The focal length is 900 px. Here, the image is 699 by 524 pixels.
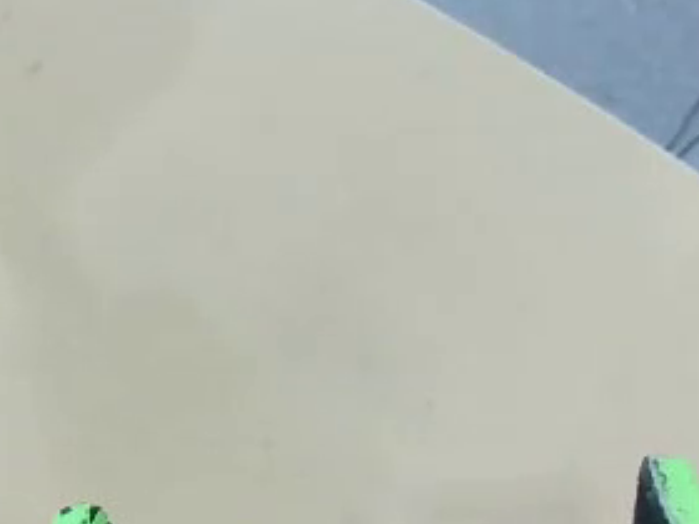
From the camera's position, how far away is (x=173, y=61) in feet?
1.92

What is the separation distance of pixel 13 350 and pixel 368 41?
0.30m

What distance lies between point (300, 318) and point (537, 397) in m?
0.14

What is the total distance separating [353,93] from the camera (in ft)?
1.84

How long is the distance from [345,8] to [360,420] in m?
0.27

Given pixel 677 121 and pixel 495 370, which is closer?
pixel 495 370

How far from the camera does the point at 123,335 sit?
51.9cm

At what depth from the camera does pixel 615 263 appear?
50.6 cm

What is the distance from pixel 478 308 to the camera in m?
0.51

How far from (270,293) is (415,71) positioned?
0.17 metres

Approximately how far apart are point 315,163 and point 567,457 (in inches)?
8.98

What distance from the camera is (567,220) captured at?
0.52 m

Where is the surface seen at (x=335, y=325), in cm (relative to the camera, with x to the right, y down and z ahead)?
(-0.8, 3.6, 51.0)

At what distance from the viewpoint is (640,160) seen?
1.727ft

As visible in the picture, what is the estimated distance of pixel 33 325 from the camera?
20.79 inches

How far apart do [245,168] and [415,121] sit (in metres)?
0.11

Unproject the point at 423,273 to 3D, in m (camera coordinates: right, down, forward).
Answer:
(0.042, 0.006, 0.516)

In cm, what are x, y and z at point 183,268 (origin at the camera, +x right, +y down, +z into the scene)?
(-9.8, 0.4, 53.2)

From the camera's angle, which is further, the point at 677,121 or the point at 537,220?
the point at 677,121

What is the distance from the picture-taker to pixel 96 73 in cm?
58.9
